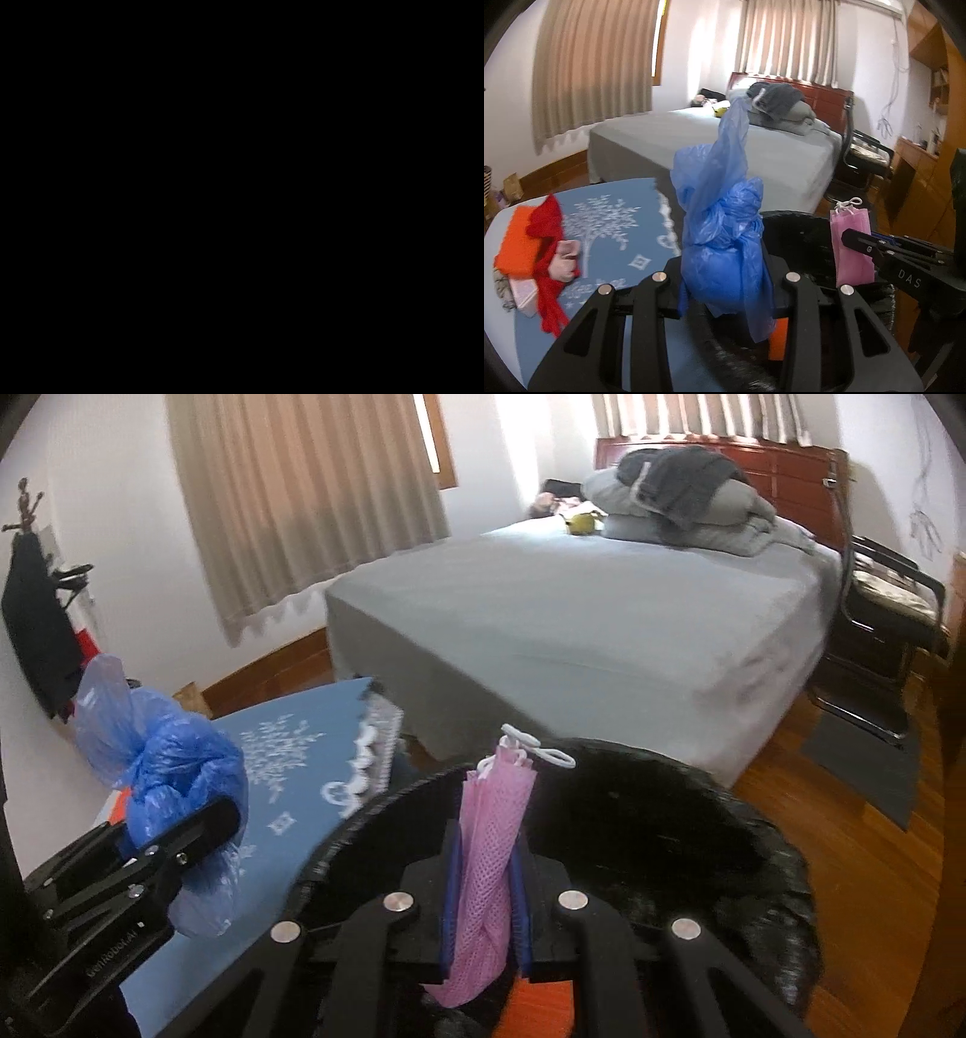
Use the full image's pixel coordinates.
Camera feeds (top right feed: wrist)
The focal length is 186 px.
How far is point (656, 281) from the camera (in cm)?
7.1
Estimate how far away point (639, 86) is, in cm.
178.2
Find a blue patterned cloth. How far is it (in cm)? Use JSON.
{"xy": [613, 228], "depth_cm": 28.7}
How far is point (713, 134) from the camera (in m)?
1.04
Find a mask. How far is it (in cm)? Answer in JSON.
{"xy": [851, 265], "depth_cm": 14.0}
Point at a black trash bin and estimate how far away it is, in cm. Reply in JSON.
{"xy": [800, 238], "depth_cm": 34.5}
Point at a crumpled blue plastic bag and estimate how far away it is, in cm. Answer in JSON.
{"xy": [725, 241], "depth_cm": 8.4}
